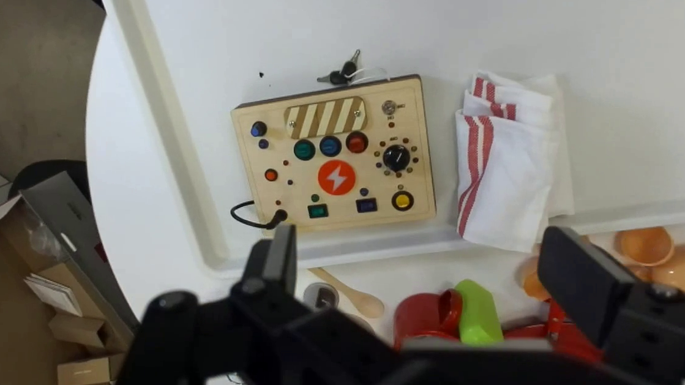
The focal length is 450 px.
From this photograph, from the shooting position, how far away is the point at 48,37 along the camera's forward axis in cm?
139.5

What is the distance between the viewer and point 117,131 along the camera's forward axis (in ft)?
1.757

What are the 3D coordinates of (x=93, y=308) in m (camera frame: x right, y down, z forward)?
(-0.479, 0.223, 0.853)

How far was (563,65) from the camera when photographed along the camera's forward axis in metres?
0.425

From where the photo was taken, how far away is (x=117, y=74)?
1.660 feet

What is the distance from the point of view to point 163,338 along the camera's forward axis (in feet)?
0.312

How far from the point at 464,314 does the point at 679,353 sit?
0.412 metres

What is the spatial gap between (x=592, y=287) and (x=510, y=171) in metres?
0.294

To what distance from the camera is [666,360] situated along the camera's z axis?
3.45 inches

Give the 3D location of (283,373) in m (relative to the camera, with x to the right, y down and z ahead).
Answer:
(-0.013, 0.040, 0.100)

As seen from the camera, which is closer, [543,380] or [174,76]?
[543,380]

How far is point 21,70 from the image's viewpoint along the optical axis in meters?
1.451

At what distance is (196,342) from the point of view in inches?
3.82

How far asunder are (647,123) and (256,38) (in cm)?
39.0

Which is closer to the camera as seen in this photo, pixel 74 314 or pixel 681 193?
pixel 681 193

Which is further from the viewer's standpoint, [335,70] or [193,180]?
[193,180]

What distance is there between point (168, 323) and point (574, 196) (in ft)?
1.529
